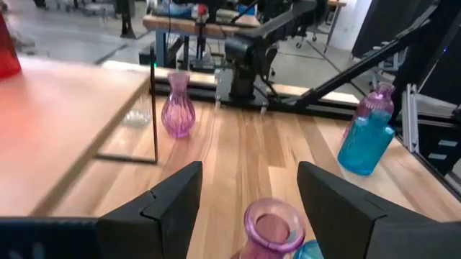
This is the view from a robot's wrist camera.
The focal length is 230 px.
If the small blue vase at <370, 136> is nudged a bit to the right in the camera view, does the horizontal gap between it and the pink vase at <178, 111> shrink? Answer: no
Hit the small blue vase at <370, 136> from its left side, as seen in the image: would it move toward the picture's middle? Answer: no
